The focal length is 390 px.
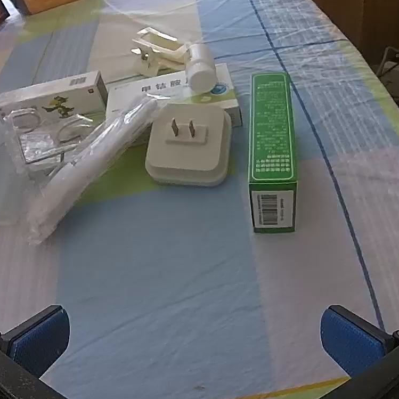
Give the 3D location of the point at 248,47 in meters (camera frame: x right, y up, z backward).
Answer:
(0.057, 0.174, -0.434)

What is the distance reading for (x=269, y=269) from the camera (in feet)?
0.892

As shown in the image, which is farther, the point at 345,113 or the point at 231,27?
the point at 231,27

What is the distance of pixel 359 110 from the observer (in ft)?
1.147

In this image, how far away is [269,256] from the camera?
277 millimetres

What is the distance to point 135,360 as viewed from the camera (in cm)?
24.5

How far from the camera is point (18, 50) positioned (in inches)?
20.96

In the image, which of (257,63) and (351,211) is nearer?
(351,211)

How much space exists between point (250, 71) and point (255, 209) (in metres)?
0.202

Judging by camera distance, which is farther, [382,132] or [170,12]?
[170,12]

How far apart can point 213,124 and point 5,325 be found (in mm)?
225

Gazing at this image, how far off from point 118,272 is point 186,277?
5.1 cm

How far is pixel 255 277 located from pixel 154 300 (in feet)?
0.235

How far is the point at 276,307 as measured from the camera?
25.4 cm

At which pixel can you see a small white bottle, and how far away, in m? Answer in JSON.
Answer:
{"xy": [203, 65], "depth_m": 0.342}

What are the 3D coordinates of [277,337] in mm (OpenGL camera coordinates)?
(51, -89, -242)

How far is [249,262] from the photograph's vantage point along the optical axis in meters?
0.277

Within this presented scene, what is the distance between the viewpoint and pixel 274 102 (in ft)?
0.945
